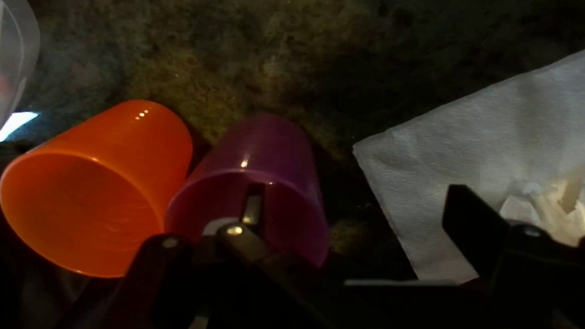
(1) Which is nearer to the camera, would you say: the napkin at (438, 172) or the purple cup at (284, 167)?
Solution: the purple cup
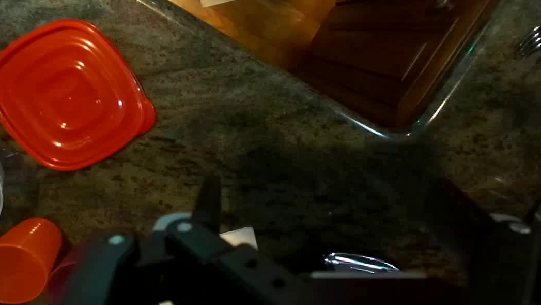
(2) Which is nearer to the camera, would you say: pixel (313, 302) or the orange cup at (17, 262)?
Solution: pixel (313, 302)
